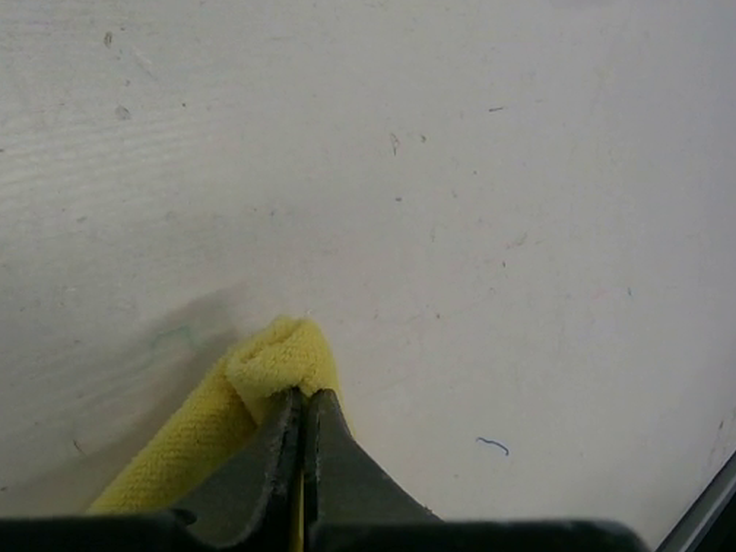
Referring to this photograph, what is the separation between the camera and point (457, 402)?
0.758 feet

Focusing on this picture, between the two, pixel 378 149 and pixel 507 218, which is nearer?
pixel 378 149

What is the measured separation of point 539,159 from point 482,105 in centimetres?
4.4

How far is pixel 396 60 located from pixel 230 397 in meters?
0.137

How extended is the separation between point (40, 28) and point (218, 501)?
125 millimetres

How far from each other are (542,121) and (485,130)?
0.138 ft

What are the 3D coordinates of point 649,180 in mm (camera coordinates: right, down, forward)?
(162, -55, 337)

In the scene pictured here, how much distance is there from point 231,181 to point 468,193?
105 millimetres

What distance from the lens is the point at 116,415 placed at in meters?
0.146

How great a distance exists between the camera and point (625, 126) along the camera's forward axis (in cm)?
31.9

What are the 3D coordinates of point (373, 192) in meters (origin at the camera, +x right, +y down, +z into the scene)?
(0.002, -0.030, 0.204)

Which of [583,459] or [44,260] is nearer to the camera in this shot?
[44,260]

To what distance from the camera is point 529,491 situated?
0.263 metres

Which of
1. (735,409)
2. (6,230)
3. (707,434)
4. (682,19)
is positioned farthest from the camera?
(735,409)

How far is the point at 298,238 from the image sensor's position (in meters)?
0.184

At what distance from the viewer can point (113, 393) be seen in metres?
0.146

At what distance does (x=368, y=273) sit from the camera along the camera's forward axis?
0.202 metres

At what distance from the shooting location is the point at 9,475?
0.426 feet

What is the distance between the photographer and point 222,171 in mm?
167

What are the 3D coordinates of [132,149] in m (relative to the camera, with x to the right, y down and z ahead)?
(-0.063, -0.034, 0.151)

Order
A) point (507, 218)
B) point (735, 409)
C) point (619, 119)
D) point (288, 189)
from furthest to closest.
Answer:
point (735, 409)
point (619, 119)
point (507, 218)
point (288, 189)

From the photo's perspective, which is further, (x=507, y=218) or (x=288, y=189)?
(x=507, y=218)

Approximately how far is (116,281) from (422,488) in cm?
13.9
